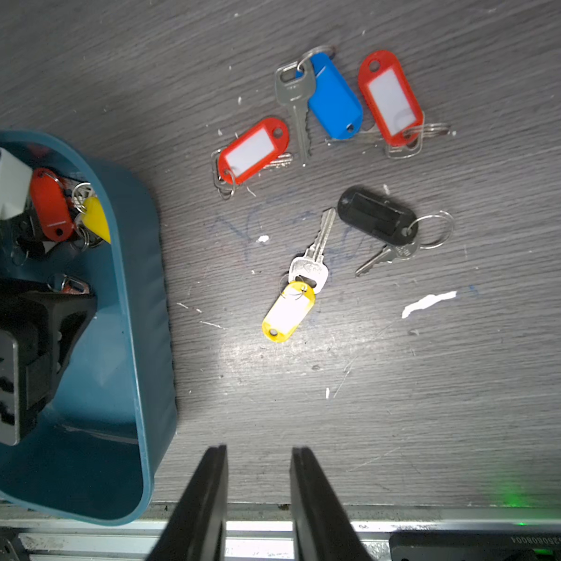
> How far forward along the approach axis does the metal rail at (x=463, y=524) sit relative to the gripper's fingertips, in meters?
Ignoring sideways offset, the metal rail at (x=463, y=524) is ahead of the fingertips along the gripper's pointing direction by 0.071 m.
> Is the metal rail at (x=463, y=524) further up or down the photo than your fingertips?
The metal rail at (x=463, y=524) is further down in the photo.
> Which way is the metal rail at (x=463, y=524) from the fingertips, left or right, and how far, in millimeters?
Laterally, the metal rail at (x=463, y=524) lies away from the gripper tips by 144 mm right.
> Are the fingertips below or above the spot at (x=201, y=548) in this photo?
In the photo, the fingertips are above the spot at (x=201, y=548).
